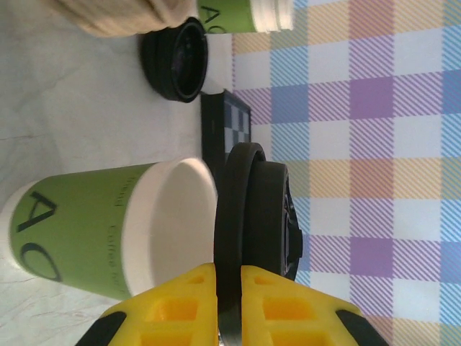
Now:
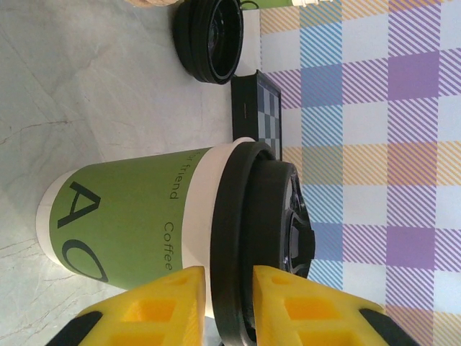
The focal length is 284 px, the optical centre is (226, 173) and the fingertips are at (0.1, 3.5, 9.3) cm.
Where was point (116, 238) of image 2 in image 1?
[67, 241]
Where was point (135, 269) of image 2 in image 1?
[83, 267]
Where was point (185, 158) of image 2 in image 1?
[133, 172]
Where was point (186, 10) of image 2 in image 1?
[153, 35]
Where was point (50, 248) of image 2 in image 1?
[9, 251]
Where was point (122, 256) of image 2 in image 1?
[72, 256]
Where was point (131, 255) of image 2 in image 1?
[79, 255]
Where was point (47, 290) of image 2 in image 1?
[4, 292]
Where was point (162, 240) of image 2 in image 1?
[106, 241]
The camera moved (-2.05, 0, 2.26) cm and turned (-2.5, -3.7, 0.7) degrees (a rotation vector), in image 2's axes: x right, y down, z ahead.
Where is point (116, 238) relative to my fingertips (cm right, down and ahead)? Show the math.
In image 1: (67, 241)
Lens distortion: small
Corrected for the turn = (67, 241) rotated by (2.5, 3.7, -0.7) degrees = (92, 228)
Disparity in x = 92 − 116 = -24 px
Pixels from centre = 92 − 226 = -134 px
Depth = (focal length × move right − pixels from centre × move ahead) / disparity = (284 × (-2.05) − (-134) × 2.26) / (-24) = (-582.2 − (-302.84)) / (-24) = -279.36 / (-24) = 11.6 cm
Right of the camera = (x − centre x) × depth / focal length = (116 − 226) × 11.6 / 284 = -4.5 cm
Down from the camera = (y − centre y) × depth / focal length = (238 − 173) × 11.6 / 284 = 2.7 cm
From the fingertips = (right, down, depth) − fingertips = (-4.5, 2.7, 11.6) − (0.1, 3.5, 9.3) = (-4.6, -0.8, 2.3) cm
If I closed now, would that point be between the fingertips? no
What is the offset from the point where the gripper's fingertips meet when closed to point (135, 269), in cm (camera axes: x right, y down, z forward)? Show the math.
In image 1: (83, 267)
Lens distortion: small
Corrected for the turn = (83, 267) rotated by (2.5, 3.7, -0.7) degrees = (108, 252)
Disparity in x = 108 − 135 = -27 px
Pixels from centre = 108 − 226 = -118 px
Depth = (focal length × move right − pixels from centre × move ahead) / disparity = (284 × (-2.05) − (-118) × 2.26) / (-27) = (-582.2 − (-266.68)) / (-27) = -315.52 / (-27) = 11.7 cm
Right of the camera = (x − centre x) × depth / focal length = (135 − 226) × 11.7 / 284 = -3.7 cm
Down from the camera = (y − centre y) × depth / focal length = (269 − 173) × 11.7 / 284 = 4.0 cm
From the fingertips = (right, down, depth) − fingertips = (-3.7, 4.0, 11.7) − (0.1, 3.5, 9.3) = (-3.8, 0.5, 2.4) cm
If I closed now, would that point be between the fingertips? no
